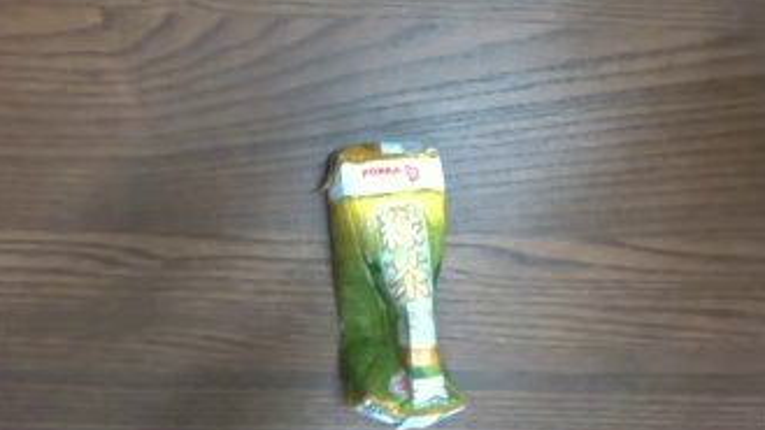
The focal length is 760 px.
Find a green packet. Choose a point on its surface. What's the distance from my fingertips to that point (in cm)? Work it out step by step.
Where the fingertips would meet: pixel (362, 372), depth ~ 9.5 cm
Green packet: pixel (389, 196), depth ~ 37.1 cm
Forward = object depth - fingertip depth = 37.1 - 9.5 = 27.6 cm
Right of the fingertips ~ 1.1 cm
Down from the fingertips ~ 1.1 cm
Straight-line distance = sqrt(forward**2 + right**2 + down**2) = sqrt(27.6**2 + 1.1**2 + 1.1**2) = 27.6 cm
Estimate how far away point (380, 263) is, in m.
0.364
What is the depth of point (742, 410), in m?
0.411
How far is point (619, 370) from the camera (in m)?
0.410
